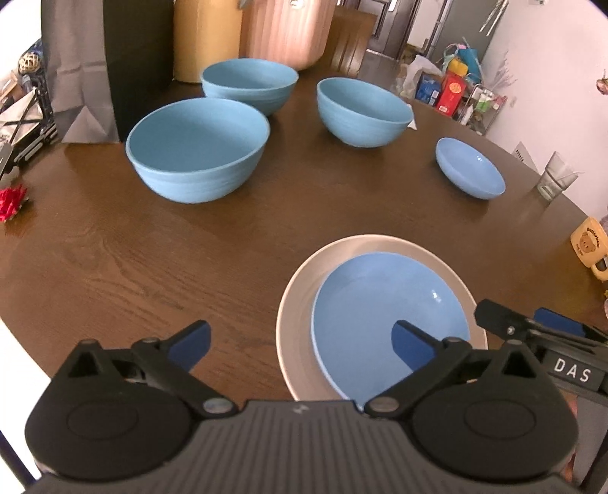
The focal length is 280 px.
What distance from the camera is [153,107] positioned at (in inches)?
15.91

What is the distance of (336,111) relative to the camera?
34.3cm

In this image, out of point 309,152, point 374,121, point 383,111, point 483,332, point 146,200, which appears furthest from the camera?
point 383,111

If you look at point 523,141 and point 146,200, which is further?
point 523,141

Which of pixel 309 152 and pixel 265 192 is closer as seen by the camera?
pixel 265 192

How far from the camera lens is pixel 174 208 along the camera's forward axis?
28.7 cm

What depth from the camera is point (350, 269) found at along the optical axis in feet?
0.80

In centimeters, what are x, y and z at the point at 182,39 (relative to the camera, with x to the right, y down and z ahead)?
(-23.2, -41.5, 39.7)

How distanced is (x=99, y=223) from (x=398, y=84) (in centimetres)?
304.8

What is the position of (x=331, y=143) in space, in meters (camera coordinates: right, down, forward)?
(0.045, -0.167, 0.405)

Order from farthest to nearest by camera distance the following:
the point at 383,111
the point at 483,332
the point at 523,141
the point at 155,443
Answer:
1. the point at 523,141
2. the point at 383,111
3. the point at 483,332
4. the point at 155,443

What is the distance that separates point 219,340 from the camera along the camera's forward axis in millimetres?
219

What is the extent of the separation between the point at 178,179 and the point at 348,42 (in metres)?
0.76

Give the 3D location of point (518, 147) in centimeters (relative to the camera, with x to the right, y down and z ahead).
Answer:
(125.7, -61.2, 120.0)

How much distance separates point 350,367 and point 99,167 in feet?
1.29

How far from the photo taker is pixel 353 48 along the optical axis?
671 millimetres

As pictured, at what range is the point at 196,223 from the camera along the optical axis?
0.28 meters

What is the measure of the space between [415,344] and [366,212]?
0.782 ft

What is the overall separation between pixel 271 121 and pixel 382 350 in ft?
1.21

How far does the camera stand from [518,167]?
1.818ft

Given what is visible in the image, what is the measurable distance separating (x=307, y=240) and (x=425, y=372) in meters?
0.23

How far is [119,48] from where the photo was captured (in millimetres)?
244

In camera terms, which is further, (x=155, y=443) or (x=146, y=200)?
(x=146, y=200)
